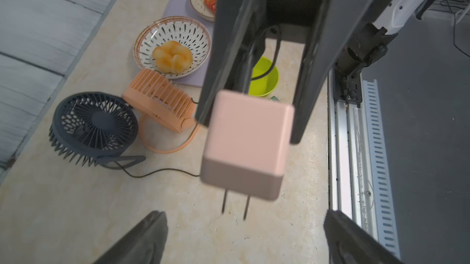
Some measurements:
- the peach fan seen at (159, 98) lateral displacement from the gripper axis: 14.0 cm left
- fingertips to the pink plug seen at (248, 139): 0.4 cm right, 4.5 cm up and 0.1 cm forward
- side shift to align with the dark desk fan seen at (93, 126): 26.4 cm left
